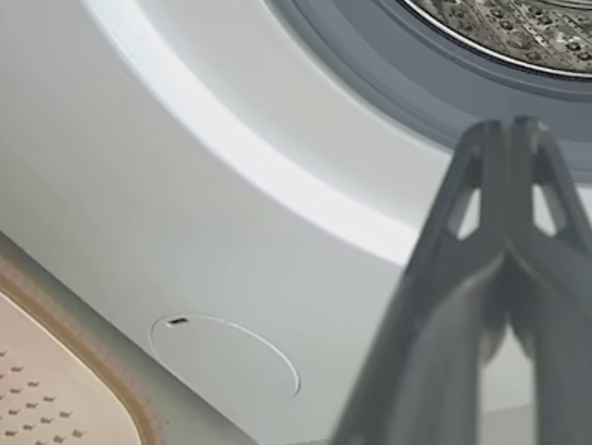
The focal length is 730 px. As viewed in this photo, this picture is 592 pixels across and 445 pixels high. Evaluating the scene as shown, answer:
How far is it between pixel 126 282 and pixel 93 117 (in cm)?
14.6

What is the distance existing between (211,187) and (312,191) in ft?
0.188

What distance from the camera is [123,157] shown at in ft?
1.519

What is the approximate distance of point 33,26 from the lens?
414mm

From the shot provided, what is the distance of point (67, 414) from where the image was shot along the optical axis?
0.479 m

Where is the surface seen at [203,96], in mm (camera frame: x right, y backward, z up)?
(-49, -425, 69)

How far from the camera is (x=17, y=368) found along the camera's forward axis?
47.0 cm

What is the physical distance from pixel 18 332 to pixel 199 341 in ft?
0.502

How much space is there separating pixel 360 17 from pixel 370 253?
5.55 inches

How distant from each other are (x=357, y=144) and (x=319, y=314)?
0.136 meters

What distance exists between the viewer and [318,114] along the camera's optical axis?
0.411 m

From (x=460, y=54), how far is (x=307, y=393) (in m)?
0.287

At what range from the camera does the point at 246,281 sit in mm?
508

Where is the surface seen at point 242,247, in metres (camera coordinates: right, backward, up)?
(-0.031, -0.484, -0.014)

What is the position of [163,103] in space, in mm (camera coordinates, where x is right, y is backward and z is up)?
(-68, -419, 64)

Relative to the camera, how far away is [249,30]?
38.9 centimetres

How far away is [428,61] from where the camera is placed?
1.299ft

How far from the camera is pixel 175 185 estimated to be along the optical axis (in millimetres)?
464

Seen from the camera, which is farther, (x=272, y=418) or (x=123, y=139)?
(x=272, y=418)

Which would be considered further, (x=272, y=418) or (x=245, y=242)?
(x=272, y=418)
